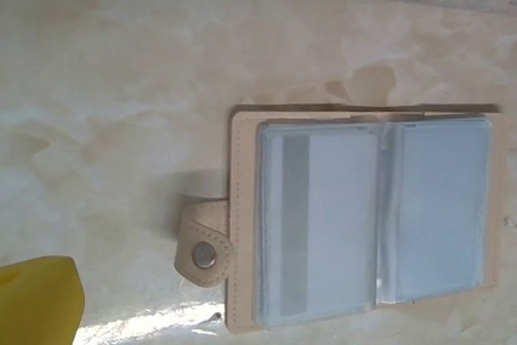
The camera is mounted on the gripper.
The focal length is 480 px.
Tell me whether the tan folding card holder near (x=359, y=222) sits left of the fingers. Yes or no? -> No.
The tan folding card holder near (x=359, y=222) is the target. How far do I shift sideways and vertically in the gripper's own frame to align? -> Right 21 mm / down 81 mm.
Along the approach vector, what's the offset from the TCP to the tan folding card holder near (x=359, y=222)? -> 119 mm.
